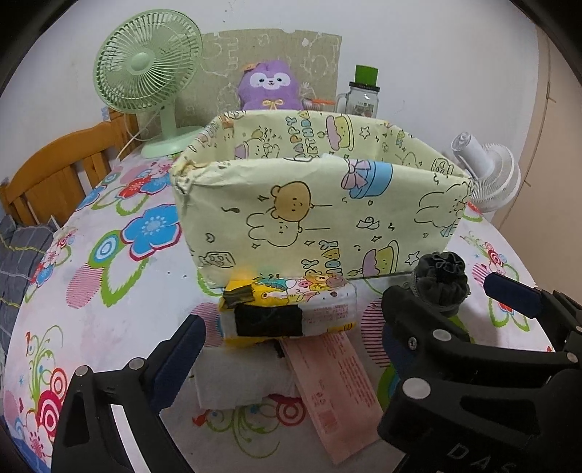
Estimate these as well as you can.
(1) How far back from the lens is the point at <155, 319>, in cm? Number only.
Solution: 14
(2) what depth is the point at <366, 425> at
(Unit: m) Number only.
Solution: 0.09
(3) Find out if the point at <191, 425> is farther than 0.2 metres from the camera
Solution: no
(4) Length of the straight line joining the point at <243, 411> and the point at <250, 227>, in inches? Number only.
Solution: 4
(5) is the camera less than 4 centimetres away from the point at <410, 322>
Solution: no
